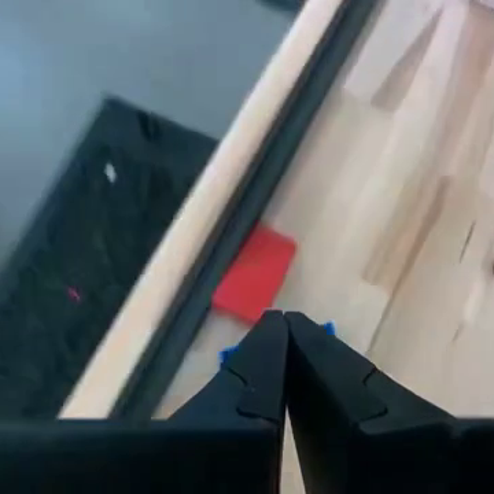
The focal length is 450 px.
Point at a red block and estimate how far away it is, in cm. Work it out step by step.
Position in the image: (255, 272)
Endpoints: (232, 264), (279, 287)
Size in the image = sqrt((279 - 232)**2 + (287 - 264)**2) = 52 px
True size ~ 3.0 cm
Distance = focal length * true size / size in the image = 450 * 3.0 / 52 = 26.0 cm
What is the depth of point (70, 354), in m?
0.523
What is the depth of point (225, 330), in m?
0.265
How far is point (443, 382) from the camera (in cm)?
26.1
